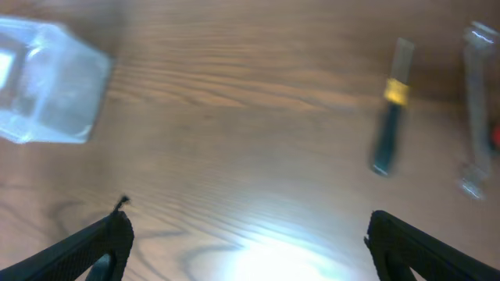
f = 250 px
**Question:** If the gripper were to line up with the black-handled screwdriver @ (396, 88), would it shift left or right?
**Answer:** right

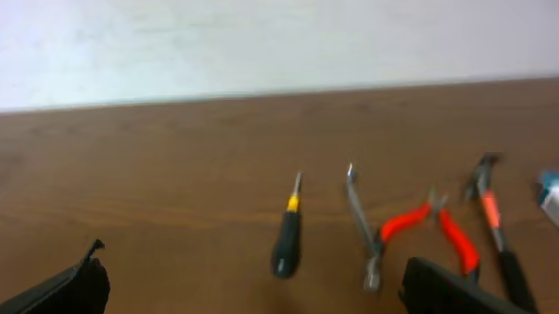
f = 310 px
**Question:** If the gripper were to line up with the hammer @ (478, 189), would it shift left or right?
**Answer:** right

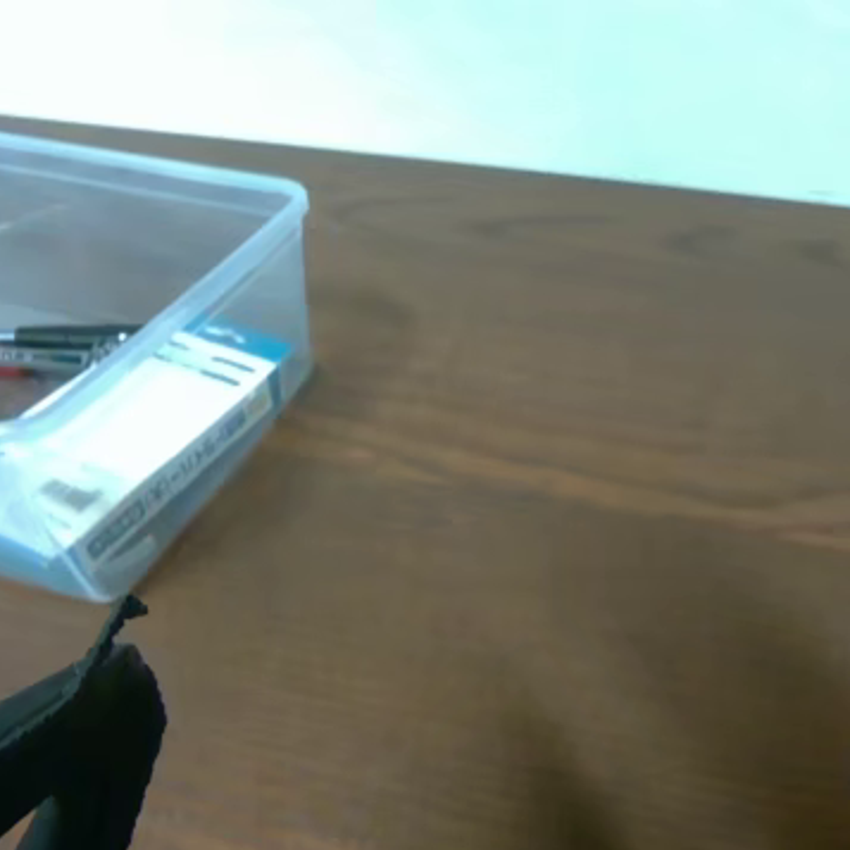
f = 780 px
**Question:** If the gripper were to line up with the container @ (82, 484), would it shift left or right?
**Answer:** left

